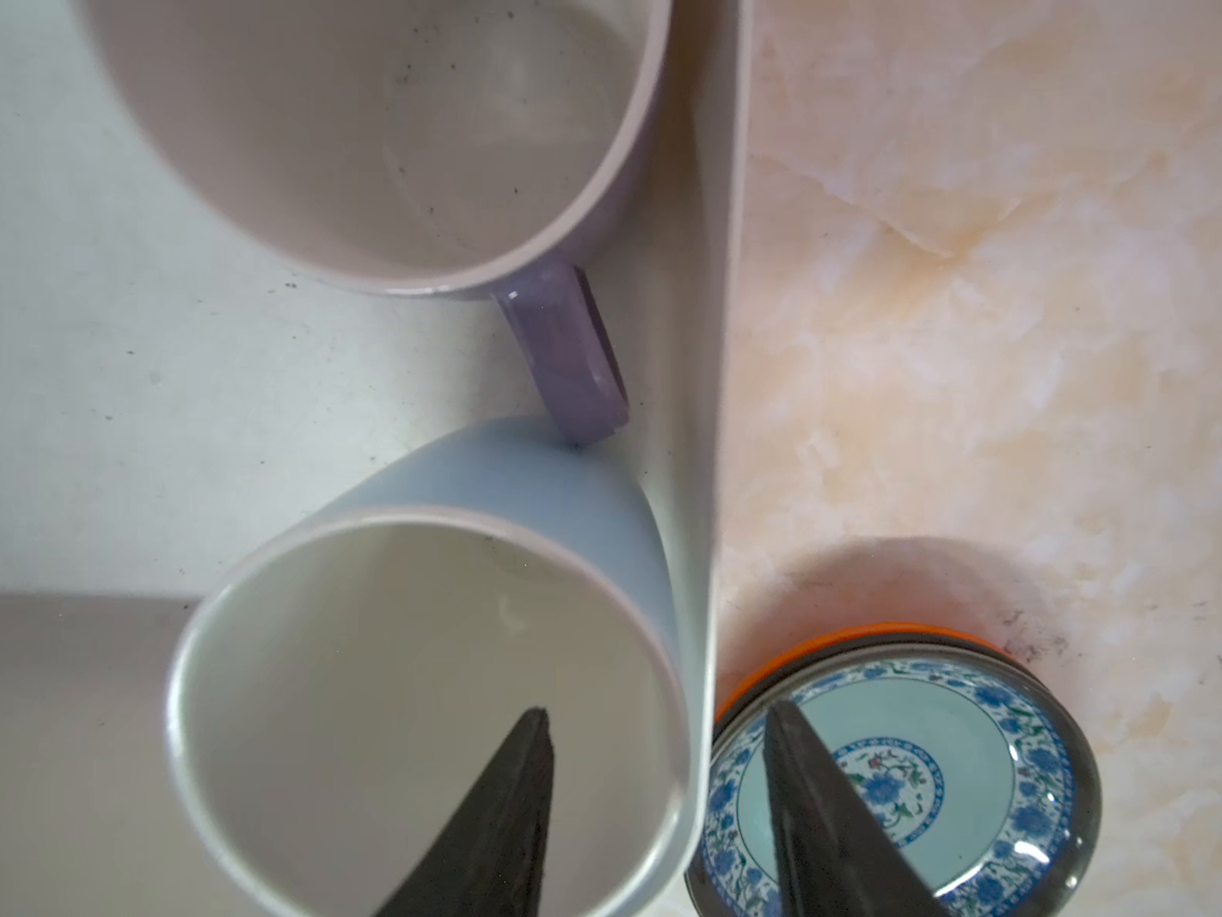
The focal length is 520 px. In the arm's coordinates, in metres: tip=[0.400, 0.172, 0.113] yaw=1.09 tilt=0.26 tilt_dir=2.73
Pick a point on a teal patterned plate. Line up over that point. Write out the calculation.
Teal patterned plate: pixel (962, 753)
Where the gripper would land: (657, 529)
Offset right in the picture ≈ 0.116 m
Offset up in the picture ≈ -0.083 m
Picture right, in the arm's axes = (cos(yaw), sin(yaw)) = (cos(1.09), sin(1.09)) = (0.462, 0.887)
Picture up, in the arm's axes = (-sin(yaw), cos(yaw)) = (-0.887, 0.462)
Move = offset right · picture right + offset up · picture up = 0.116 · (0.462, 0.887) + (-0.083) · (-0.887, 0.462) = (0.127, 0.065) m
New position = tip + move = (0.400, 0.172) + (0.127, 0.065) = (0.527, 0.237) m
Distance to move = √(0.127² + 0.065²) = 0.143 m
Lined up already (within 0.02 m)? 0.143 ≥ 0.02, so no
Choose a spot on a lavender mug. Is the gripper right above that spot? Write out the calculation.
Lavender mug: pixel (419, 145)
Where the gripper would land: (657, 529)
Offset right in the picture ≈ -0.071 m
Offset up in the picture ≈ 0.117 m
Picture right, in the arm's axes = (cos(yaw), sin(yaw)) = (cos(1.09), sin(1.09)) = (0.462, 0.887)
Picture up, in the arm's axes = (-sin(yaw), cos(yaw)) = (-0.887, 0.462)
Move = offset right · picture right + offset up · picture up = -0.071 · (0.462, 0.887) + 0.117 · (-0.887, 0.462) = (-0.137, -0.009) m
New position = tip + move = (0.400, 0.172) + (-0.137, -0.009) = (0.263, 0.163) m
Distance to move = √((-0.137)² + (-0.009)²) = 0.137 m
Lined up (within 0.02 m)? 0.137 ≥ 0.02, so no
